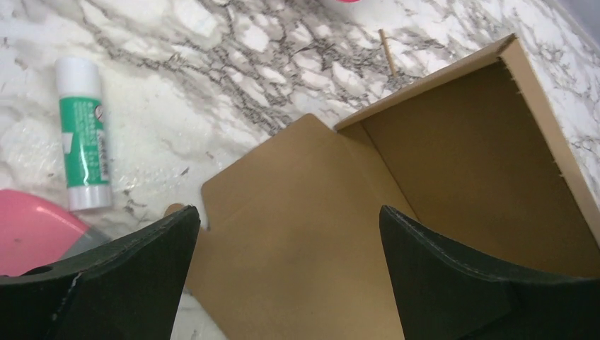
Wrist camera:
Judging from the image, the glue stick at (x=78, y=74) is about 3.2 in long.
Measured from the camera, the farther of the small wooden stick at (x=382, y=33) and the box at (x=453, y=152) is the small wooden stick.
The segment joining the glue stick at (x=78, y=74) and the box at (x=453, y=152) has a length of 9.3 in.
